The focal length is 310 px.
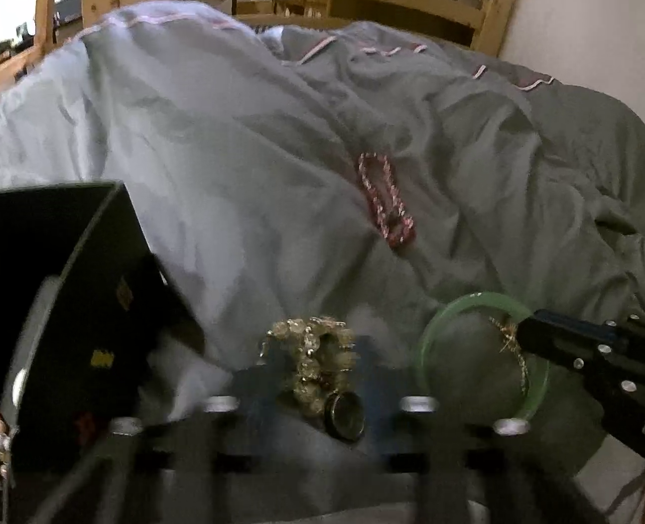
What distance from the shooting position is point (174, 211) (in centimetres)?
15.4

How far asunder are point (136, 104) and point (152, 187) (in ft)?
0.321

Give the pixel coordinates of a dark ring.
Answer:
(347, 415)

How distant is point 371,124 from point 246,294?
0.170m

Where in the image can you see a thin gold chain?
[516, 349]

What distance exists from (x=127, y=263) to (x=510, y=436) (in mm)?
138

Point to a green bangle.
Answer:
(444, 320)

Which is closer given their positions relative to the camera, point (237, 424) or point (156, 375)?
point (237, 424)

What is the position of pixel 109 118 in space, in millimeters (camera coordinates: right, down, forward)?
(-182, -125, 198)

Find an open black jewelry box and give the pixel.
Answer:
[38,301]

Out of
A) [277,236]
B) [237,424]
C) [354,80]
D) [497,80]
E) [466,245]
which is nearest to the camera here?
[237,424]

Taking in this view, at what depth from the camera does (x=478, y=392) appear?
0.423 ft

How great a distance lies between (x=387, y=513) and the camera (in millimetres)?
80

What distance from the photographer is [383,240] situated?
16.8 cm

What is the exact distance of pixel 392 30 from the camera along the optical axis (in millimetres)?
454

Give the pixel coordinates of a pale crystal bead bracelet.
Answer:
(318, 356)

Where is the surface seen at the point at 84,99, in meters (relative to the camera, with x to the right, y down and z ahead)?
(-0.220, -0.155, 0.194)

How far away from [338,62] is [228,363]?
354mm

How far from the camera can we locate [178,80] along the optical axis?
197 mm

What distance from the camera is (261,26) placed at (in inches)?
21.96

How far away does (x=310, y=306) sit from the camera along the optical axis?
13.9cm

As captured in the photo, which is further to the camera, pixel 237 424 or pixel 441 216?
pixel 441 216

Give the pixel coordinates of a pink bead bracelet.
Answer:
(386, 201)
